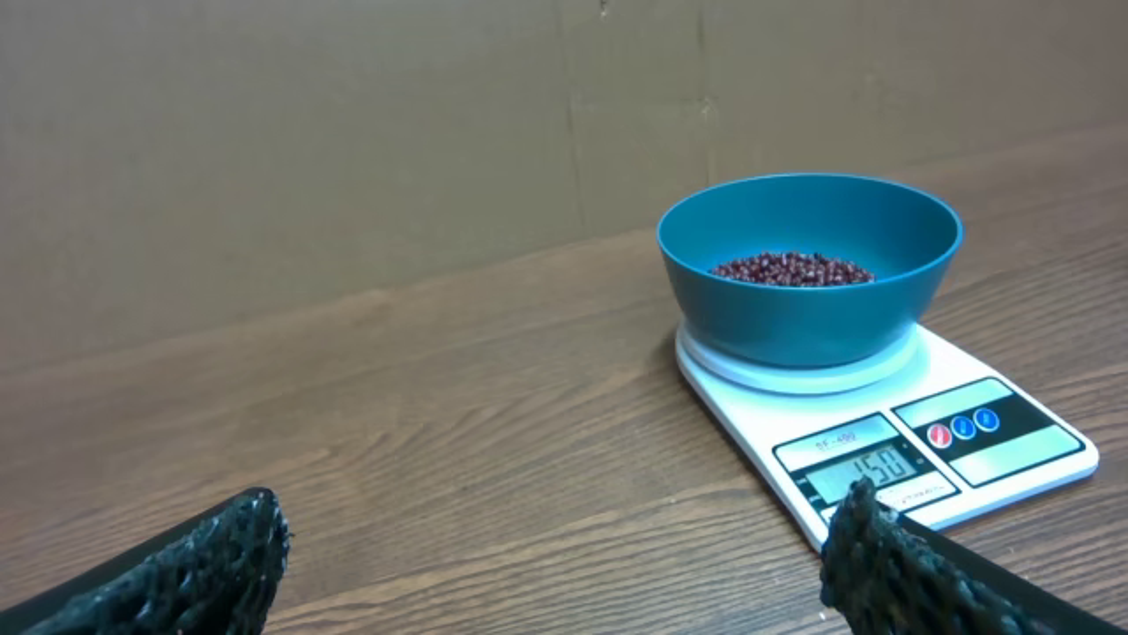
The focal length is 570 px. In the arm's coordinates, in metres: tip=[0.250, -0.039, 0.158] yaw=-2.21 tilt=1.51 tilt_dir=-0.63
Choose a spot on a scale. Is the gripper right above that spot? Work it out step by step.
Scale: at (917, 448)
Going straight down, the gripper lands: below the image
Error right in the image: about 0.157 m
Error up in the image: about 0.152 m
Image right, in the arm's axes = (cos(yaw), sin(yaw)) = (cos(-2.21), sin(-2.21)) = (-0.597, -0.803)
Image up, in the arm's axes = (-sin(yaw), cos(yaw)) = (0.803, -0.597)
Move = error right * image right + error up * image up = 0.157 * (-0.597, -0.803) + 0.152 * (0.803, -0.597) = (0.028, -0.217) m
New position = tip + move = (0.250, -0.039) + (0.028, -0.217) = (0.278, -0.256) m
Length of the move = sqrt(0.028^2 + (-0.217)^2) = 0.219 m
Lined up (within 0.02 m)? 0.219 >= 0.02, so no
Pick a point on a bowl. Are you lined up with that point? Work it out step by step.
Bowl: at (811, 265)
Going straight down, the gripper lands: below the image
Error right in the image: about 0.148 m
Error up in the image: about 0.281 m
Image right, in the arm's axes = (cos(yaw), sin(yaw)) = (cos(-2.21), sin(-2.21)) = (-0.597, -0.803)
Image up, in the arm's axes = (-sin(yaw), cos(yaw)) = (0.803, -0.597)
Move = error right * image right + error up * image up = 0.148 * (-0.597, -0.803) + 0.281 * (0.803, -0.597) = (0.137, -0.287) m
New position = tip + move = (0.250, -0.039) + (0.137, -0.287) = (0.387, -0.326) m
Length of the move = sqrt(0.137^2 + (-0.287)^2) = 0.318 m
Lined up (within 0.02 m)? 0.318 >= 0.02, so no
